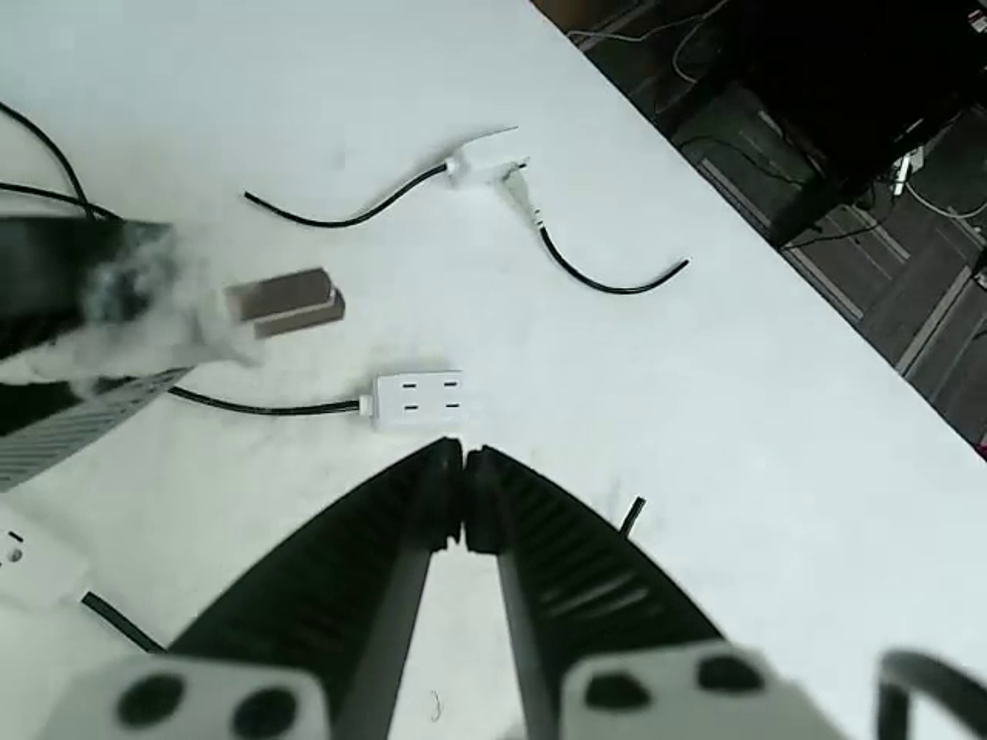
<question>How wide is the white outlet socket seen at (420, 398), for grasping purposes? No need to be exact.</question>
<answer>I'd put it at 3 cm.</answer>
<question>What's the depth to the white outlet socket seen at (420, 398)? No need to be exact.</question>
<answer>39 cm from the camera.</answer>
